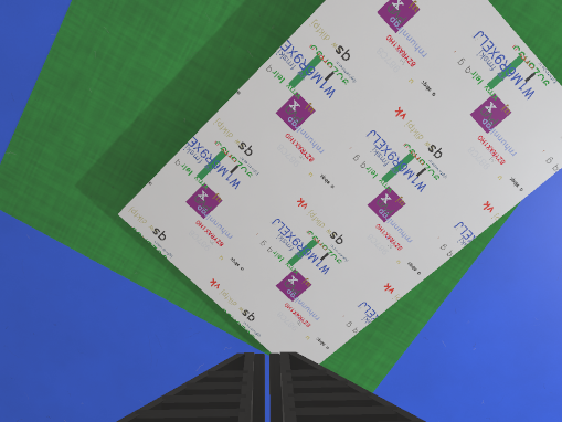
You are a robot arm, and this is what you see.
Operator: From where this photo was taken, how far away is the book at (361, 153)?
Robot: About 30.2 centimetres.
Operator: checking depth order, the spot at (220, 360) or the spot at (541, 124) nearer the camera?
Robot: The spot at (541, 124).
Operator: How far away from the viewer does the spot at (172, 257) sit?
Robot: About 33.0 centimetres.
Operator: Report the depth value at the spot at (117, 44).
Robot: About 31.4 centimetres.
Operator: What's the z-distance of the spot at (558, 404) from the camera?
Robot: About 38.3 centimetres.
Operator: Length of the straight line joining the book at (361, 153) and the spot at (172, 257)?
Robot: About 13.4 centimetres.
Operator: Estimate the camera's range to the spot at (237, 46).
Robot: About 31.1 centimetres.
